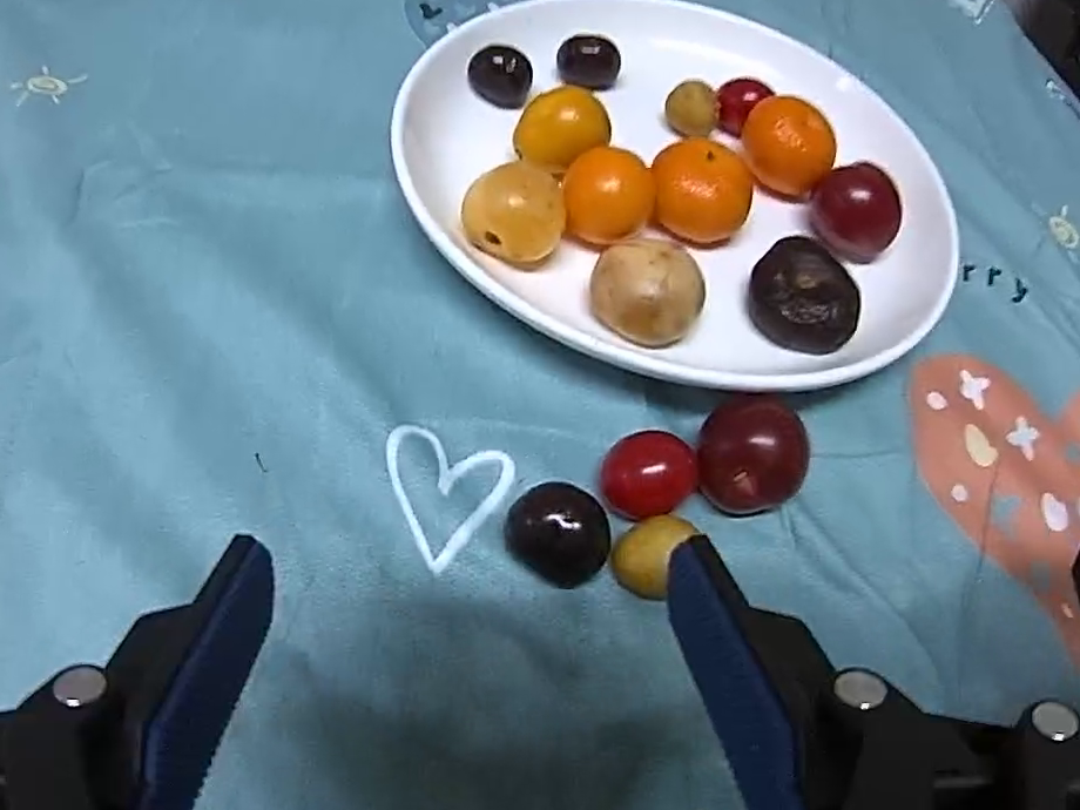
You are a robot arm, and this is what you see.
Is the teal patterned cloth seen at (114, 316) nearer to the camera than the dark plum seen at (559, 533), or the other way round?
The dark plum is closer to the camera.

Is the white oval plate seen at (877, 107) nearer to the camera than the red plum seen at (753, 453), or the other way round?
The red plum is closer to the camera.

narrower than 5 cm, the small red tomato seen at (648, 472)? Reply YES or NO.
YES

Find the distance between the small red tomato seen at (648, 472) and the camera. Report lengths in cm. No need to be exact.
Somewhere near 21 cm.

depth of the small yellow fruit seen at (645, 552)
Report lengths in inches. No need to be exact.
Close to 8 in.

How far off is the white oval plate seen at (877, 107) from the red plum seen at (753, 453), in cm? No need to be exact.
Somewhere around 23 cm.

